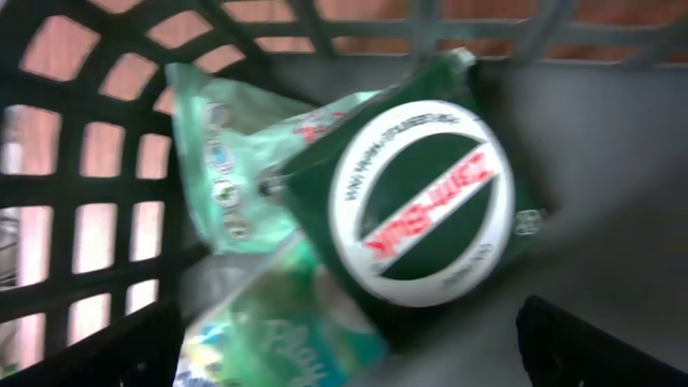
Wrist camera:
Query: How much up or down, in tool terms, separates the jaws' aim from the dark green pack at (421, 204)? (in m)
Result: up: 0.025 meters
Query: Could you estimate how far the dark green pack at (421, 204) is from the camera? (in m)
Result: 0.100 meters
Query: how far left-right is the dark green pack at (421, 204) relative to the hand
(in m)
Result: right: 0.023 meters
